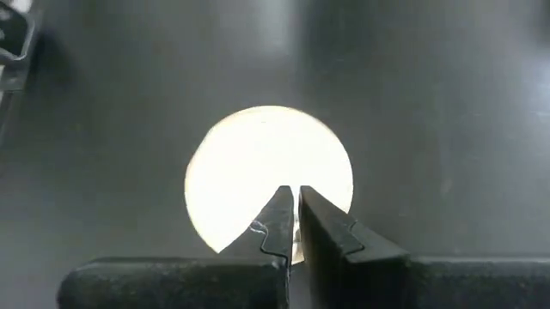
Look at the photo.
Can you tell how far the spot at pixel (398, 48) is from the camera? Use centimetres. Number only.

20.9

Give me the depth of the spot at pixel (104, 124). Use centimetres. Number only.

21.2

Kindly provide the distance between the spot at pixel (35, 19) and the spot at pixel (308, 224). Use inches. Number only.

12.0

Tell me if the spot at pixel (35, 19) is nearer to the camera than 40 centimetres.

yes

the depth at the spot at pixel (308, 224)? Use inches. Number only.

3.3

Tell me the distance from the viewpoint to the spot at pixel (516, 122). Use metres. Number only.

0.185

